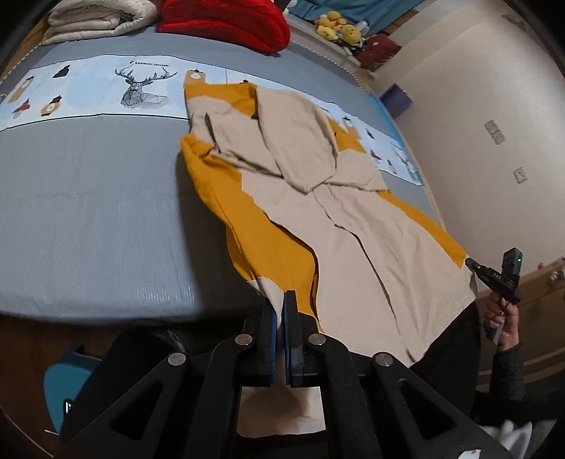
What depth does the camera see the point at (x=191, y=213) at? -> 0.324 m
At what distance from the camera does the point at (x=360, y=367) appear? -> 0.061 m
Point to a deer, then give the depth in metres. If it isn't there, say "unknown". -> (x=138, y=87), 0.333 m
